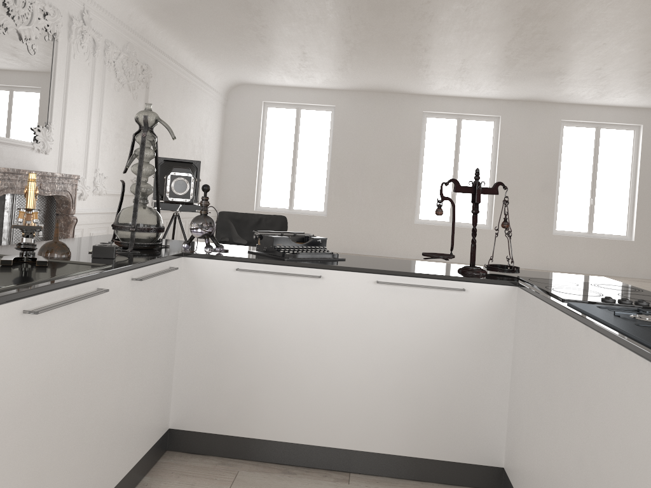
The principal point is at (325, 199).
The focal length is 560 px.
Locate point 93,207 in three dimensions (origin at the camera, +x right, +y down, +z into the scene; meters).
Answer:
(-3.12, 0.11, 7.56)

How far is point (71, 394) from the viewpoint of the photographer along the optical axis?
163 cm

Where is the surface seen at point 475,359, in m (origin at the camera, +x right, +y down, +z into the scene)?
(0.63, 0.68, 2.38)

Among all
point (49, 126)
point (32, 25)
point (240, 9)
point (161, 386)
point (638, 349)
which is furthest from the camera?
point (240, 9)

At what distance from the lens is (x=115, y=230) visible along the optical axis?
247 cm

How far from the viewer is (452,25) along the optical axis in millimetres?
8016

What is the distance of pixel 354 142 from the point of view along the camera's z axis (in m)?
13.2

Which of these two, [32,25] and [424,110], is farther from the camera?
[424,110]

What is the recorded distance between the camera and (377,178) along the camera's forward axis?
43.2ft

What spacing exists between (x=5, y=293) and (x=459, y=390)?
70.8 inches

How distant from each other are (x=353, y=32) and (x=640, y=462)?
812 centimetres

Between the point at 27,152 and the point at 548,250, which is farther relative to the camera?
the point at 548,250

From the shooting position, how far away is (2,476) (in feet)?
4.40

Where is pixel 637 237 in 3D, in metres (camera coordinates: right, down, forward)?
(7.02, 0.86, 12.63)

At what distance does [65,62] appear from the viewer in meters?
6.63

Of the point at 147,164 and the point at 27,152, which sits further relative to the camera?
the point at 27,152

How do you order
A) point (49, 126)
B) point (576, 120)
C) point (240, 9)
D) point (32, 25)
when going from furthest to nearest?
1. point (576, 120)
2. point (240, 9)
3. point (49, 126)
4. point (32, 25)

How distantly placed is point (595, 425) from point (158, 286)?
62.6 inches

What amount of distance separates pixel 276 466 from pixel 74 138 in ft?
18.7

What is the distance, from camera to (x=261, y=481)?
229 cm

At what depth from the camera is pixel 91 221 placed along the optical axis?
7.49 m

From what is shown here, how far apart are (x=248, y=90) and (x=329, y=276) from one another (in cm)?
1156

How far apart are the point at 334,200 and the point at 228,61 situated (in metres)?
4.03
